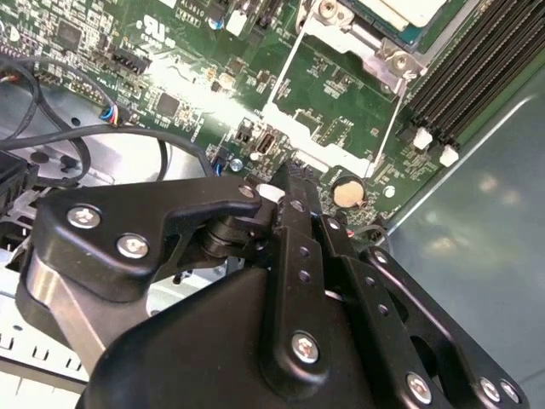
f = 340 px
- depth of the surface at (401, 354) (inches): 2.9
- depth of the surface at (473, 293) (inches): 9.7
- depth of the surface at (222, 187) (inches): 4.4
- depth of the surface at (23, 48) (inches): 7.0
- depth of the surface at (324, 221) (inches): 5.2
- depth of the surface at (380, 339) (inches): 2.9
